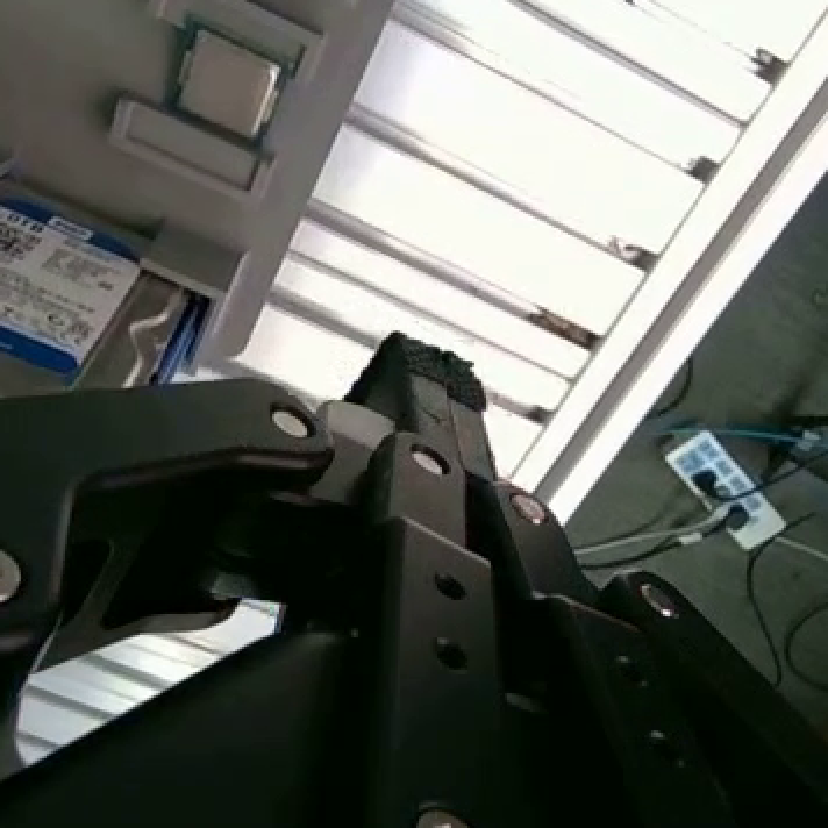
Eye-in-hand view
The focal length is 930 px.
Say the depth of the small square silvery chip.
12.6 inches
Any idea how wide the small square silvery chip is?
1.3 inches
